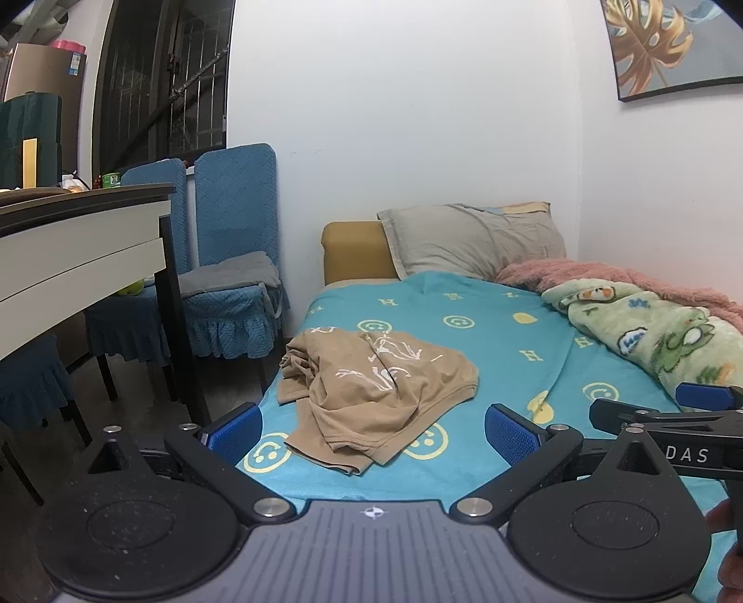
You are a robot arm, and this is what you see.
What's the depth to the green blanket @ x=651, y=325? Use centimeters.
57.6 centimeters
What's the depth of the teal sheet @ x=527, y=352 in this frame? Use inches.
26.2 inches
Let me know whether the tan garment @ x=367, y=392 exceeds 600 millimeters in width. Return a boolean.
false
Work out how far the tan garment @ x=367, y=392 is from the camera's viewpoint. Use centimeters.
45.8 centimeters
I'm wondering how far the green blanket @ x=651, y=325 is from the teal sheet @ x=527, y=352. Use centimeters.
30.4 centimeters
